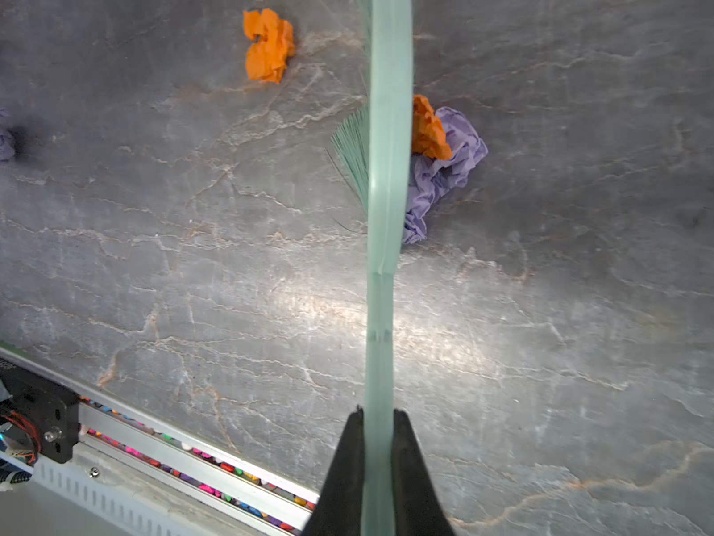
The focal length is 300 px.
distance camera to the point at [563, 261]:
6.3 inches
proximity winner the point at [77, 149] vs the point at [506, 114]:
the point at [506, 114]
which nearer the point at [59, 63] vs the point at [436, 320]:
the point at [436, 320]
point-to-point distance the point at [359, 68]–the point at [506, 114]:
3.4 inches
